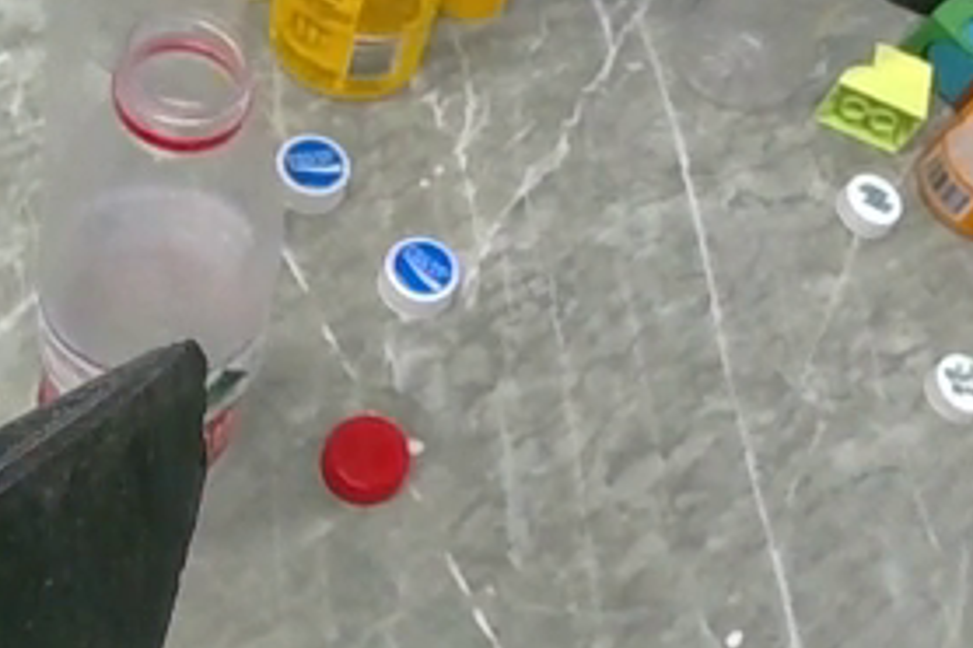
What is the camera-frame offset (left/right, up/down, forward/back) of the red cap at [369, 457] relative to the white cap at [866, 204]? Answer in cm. 20.6 centimeters left, then 9.4 centimeters down, then 16.1 centimeters back.
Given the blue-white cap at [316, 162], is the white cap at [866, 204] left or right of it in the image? Right.
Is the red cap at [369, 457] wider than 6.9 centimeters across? No.
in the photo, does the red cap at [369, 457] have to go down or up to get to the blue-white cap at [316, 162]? Up.
